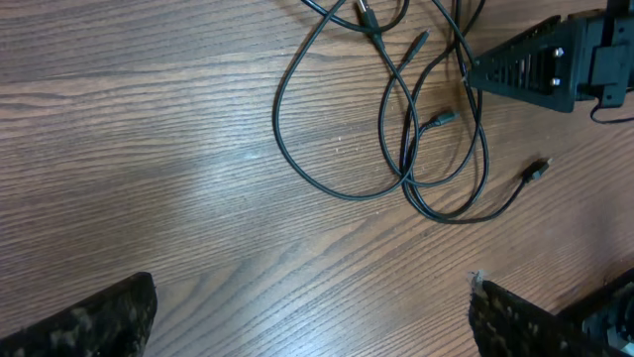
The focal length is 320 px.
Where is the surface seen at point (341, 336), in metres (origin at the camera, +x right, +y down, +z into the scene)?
(0.022, 0.148, 0.302)

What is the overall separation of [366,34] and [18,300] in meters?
0.339

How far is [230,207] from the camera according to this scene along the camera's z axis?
26.1cm

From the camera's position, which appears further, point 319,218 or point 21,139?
point 319,218

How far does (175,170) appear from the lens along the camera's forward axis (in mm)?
245

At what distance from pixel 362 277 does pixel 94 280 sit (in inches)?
8.59

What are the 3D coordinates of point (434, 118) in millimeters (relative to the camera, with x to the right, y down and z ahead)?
(120, -63, 333)

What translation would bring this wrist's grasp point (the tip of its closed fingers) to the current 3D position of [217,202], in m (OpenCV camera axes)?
(-0.080, -0.015, 0.162)

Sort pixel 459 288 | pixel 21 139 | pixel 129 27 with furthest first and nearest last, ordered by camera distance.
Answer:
pixel 459 288
pixel 129 27
pixel 21 139

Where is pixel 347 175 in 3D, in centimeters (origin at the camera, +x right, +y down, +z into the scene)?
(2.7, -0.4, 29.8)

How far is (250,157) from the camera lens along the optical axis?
0.265m

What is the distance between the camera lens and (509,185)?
0.376 meters

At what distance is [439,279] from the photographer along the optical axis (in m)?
0.342

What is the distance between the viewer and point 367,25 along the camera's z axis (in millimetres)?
296

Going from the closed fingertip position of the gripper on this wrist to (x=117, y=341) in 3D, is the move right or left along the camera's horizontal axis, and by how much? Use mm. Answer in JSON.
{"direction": "left", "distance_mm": 49}

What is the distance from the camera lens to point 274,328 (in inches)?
10.96

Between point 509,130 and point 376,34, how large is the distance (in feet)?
0.655

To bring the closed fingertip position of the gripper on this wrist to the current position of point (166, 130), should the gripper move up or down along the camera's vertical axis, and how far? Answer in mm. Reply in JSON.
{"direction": "up", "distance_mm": 70}

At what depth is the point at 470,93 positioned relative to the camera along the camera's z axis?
34.4 cm

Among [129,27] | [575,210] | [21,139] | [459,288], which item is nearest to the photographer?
[21,139]

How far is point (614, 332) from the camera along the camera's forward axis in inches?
16.16

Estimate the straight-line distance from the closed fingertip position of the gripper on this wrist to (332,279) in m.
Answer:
0.210

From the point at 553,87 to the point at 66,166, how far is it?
36.4 centimetres

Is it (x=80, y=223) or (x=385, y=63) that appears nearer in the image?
(x=80, y=223)

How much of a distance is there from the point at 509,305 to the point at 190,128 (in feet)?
0.769

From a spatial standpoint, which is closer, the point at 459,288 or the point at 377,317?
the point at 377,317

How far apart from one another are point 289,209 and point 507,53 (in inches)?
8.72
